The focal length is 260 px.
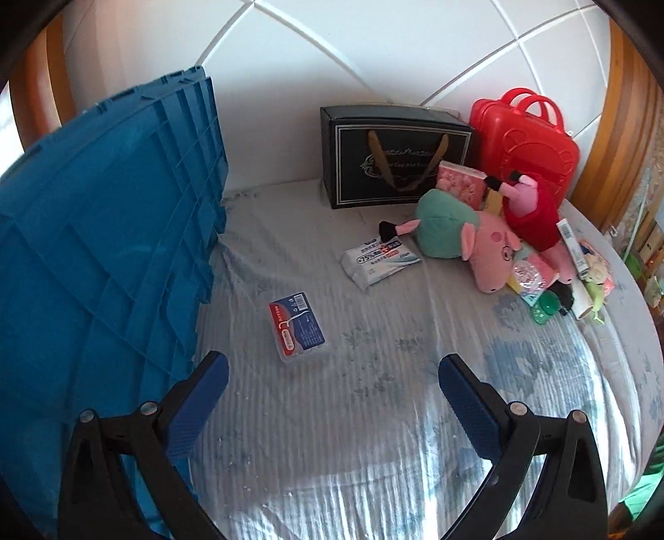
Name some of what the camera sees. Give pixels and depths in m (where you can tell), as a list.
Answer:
- small floss-pick box (297, 328): 0.287 m
- big blue crate (103, 231)
- wipes pack (379, 259): 0.368 m

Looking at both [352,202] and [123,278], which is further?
[352,202]

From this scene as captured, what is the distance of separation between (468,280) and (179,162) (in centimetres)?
41.3

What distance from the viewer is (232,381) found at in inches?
10.94

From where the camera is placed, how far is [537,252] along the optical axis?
0.298 metres

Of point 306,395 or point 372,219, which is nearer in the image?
point 306,395

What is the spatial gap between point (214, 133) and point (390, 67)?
1.214 ft

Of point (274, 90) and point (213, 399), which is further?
point (274, 90)

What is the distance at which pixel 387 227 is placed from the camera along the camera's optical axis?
409 mm

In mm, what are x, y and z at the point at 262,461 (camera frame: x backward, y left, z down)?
(-218, 75, 195)

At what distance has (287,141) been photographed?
1.572 ft

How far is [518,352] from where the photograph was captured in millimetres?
280

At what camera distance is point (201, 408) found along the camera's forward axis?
79 mm

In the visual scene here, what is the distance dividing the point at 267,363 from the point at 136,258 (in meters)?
0.203

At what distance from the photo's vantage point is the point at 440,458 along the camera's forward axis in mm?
211

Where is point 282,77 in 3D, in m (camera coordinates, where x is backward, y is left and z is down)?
(-0.370, 0.095, -0.393)

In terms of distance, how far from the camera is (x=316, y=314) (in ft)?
1.098

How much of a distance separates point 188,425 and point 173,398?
11 millimetres
